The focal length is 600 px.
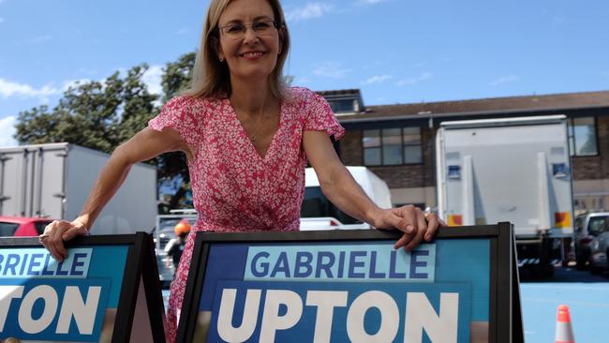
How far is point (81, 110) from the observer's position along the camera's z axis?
28688 millimetres

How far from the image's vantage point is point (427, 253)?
1.50 meters

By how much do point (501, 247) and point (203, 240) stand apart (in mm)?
819

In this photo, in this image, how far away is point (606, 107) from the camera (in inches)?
984

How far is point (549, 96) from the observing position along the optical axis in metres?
31.8

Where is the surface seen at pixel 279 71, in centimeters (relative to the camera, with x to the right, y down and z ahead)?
(-9, -35, 210)

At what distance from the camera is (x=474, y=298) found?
1402mm

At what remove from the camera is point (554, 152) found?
42.0 ft

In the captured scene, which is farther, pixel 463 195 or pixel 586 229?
pixel 586 229

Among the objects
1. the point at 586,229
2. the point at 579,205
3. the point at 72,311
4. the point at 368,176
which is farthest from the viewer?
the point at 579,205

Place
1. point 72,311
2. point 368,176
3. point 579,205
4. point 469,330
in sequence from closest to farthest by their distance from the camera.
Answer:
point 469,330
point 72,311
point 368,176
point 579,205

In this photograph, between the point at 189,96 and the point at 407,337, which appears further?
the point at 189,96

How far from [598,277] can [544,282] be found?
8.00ft

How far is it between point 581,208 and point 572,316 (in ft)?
64.6

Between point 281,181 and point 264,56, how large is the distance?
0.39m

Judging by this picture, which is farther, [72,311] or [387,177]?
[387,177]

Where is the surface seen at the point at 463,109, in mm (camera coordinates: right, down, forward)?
(7689, -3017, 29281)

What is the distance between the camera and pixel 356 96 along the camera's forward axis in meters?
29.1

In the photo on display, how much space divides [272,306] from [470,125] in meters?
12.4

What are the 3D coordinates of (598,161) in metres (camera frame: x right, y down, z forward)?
(12.86, -0.43, 26.48)

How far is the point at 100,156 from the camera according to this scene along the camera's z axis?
1297cm

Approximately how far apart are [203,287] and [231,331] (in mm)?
160

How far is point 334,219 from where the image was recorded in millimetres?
9945
